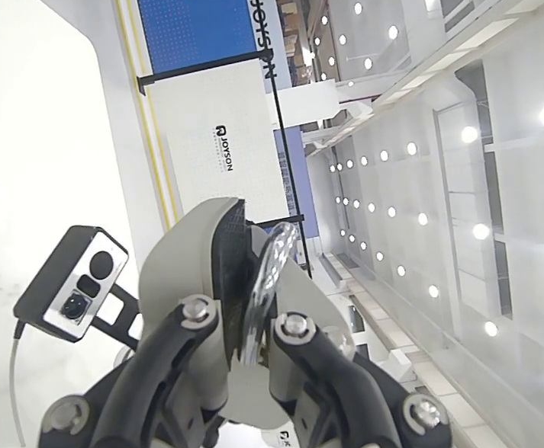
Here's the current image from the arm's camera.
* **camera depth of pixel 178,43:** 9.6 feet
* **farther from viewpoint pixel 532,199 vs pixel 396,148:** pixel 396,148
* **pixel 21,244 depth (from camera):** 1.2 feet
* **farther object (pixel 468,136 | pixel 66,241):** pixel 468,136
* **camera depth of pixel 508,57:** 13.7 feet
